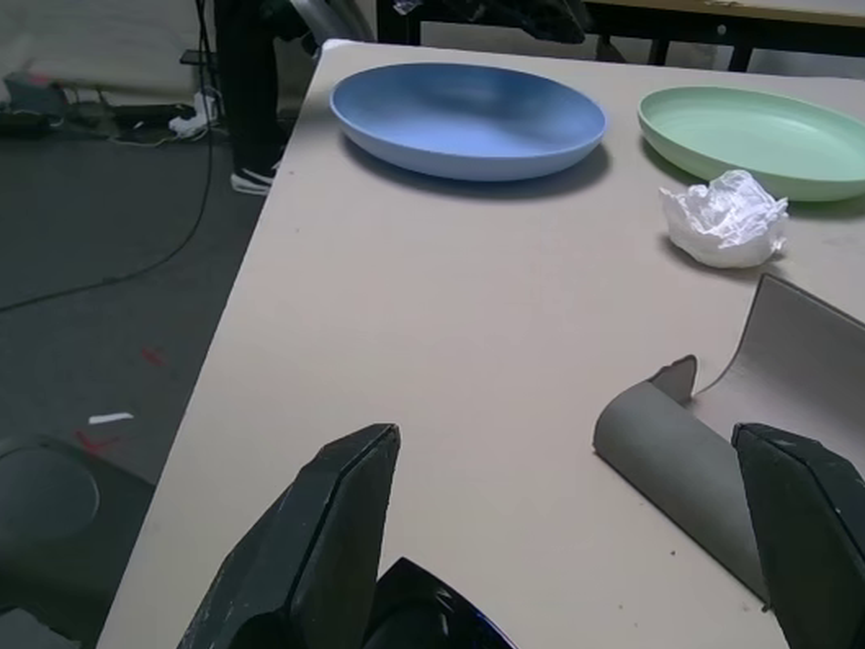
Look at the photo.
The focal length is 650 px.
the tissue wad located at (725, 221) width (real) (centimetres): 6.1
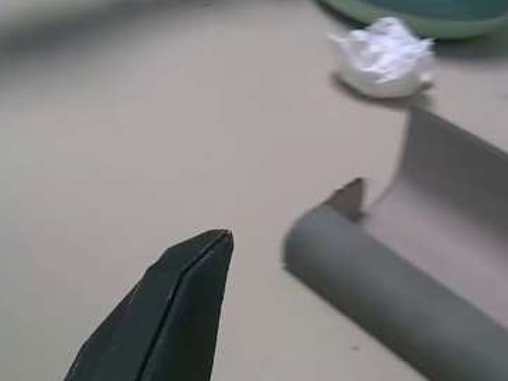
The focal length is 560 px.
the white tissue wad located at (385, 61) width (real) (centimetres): 6.2
